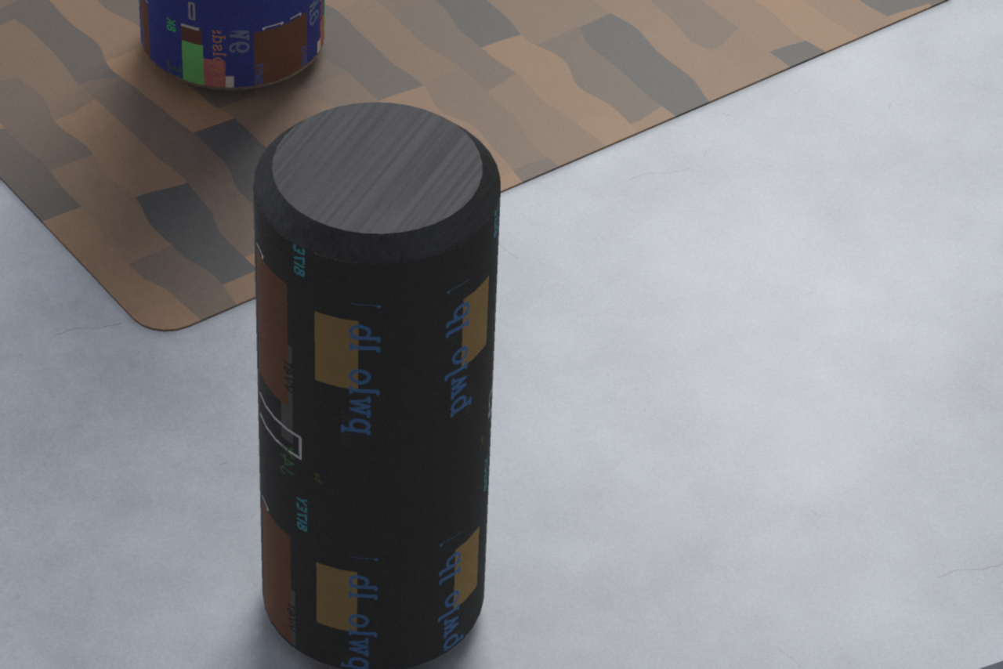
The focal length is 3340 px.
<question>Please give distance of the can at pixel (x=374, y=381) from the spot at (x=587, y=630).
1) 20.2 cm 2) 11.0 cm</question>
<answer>2</answer>
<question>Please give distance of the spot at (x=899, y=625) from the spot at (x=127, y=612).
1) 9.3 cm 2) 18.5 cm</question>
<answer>2</answer>
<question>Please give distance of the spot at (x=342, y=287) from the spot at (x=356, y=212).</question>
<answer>1.6 cm</answer>
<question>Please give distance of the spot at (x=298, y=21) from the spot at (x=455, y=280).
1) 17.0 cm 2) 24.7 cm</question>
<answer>2</answer>
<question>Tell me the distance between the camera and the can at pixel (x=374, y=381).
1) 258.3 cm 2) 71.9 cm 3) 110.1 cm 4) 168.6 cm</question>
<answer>2</answer>
